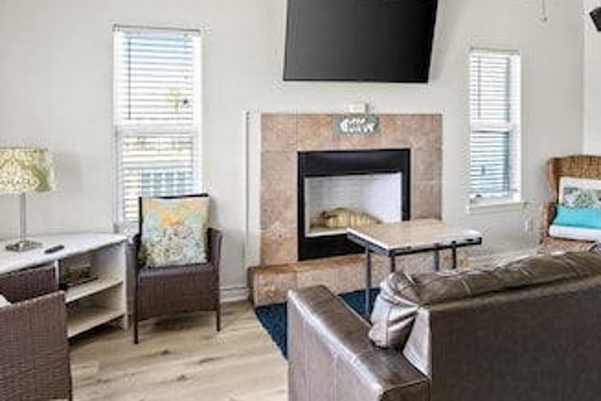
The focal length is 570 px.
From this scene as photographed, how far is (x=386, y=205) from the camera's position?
4.99 metres

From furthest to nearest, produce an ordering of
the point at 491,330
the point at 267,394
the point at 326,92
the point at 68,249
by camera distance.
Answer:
the point at 326,92, the point at 68,249, the point at 267,394, the point at 491,330

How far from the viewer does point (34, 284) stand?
10.6ft

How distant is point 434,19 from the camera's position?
4.59 m

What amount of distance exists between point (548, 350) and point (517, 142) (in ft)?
12.2

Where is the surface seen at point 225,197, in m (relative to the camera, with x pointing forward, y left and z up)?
(4.44, 0.55, 0.04)

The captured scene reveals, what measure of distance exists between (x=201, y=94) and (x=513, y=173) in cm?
302

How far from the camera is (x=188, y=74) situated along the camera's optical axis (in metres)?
4.29

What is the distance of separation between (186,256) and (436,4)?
2.82 m

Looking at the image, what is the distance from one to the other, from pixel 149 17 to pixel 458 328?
3.29m

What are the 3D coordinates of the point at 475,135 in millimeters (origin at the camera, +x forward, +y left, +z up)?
(5157, -1649, 617)

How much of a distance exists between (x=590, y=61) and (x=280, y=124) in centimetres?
323

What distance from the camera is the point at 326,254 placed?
474 cm

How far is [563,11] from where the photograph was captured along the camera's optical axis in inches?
204

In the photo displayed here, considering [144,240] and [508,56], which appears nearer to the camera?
[144,240]

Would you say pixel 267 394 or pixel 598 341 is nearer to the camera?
pixel 598 341

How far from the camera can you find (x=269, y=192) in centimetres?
450

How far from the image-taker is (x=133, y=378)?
10.9 feet

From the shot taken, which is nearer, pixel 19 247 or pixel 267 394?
pixel 267 394

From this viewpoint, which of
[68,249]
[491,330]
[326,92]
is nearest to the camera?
[491,330]

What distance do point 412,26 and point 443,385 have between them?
3.48 m

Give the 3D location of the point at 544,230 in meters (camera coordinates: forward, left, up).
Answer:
(4.97, -2.22, -0.27)

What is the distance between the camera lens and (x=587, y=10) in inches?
205
